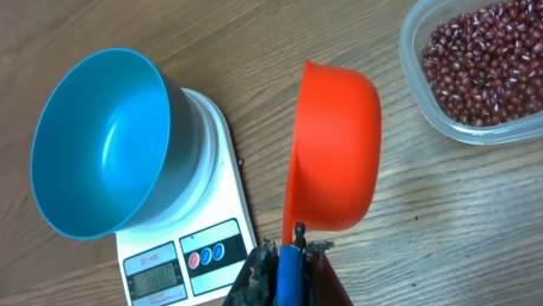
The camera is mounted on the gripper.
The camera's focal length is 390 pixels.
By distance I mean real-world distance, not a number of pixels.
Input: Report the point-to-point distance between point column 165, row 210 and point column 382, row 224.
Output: 19.5 cm
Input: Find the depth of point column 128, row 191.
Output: 40.6 cm
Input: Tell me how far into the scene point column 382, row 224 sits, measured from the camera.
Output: 32.2 cm
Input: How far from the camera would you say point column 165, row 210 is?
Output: 36.7 cm
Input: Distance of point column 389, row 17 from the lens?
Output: 35.0 cm
